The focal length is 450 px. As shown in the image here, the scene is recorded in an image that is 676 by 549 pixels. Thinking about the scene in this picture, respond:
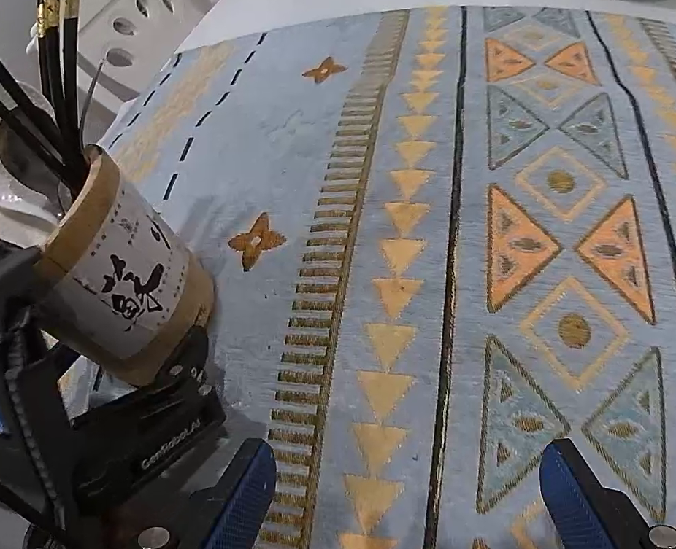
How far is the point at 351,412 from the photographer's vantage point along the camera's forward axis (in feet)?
0.711

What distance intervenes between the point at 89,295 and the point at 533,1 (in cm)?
49.2

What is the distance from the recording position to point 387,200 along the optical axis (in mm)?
279

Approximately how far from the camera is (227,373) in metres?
0.250

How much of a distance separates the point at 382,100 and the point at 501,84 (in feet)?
0.301

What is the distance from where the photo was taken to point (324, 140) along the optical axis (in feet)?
1.066

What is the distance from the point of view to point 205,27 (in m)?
0.566

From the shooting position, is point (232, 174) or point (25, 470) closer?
point (25, 470)

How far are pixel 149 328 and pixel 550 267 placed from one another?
0.720ft

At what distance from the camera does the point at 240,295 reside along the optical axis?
275mm

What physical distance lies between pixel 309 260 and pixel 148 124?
0.969 feet

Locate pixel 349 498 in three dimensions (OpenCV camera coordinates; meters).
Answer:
(0.003, 0.106, 0.195)

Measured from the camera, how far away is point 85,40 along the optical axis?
0.506 metres

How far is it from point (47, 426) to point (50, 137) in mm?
136

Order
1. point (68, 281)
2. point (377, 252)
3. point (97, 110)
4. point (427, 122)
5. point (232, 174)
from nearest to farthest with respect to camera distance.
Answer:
1. point (68, 281)
2. point (377, 252)
3. point (427, 122)
4. point (232, 174)
5. point (97, 110)

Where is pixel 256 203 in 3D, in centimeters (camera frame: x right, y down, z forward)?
(-5.8, -5.0, 31.3)

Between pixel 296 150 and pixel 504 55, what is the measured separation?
200mm

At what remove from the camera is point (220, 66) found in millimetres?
466

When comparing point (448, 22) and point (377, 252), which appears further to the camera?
point (448, 22)

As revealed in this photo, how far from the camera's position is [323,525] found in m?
0.191

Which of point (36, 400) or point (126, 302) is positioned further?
point (126, 302)

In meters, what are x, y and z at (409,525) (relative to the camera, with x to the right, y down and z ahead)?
(0.030, 0.114, 0.180)

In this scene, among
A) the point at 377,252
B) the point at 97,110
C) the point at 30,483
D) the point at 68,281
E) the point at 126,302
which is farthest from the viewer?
the point at 97,110
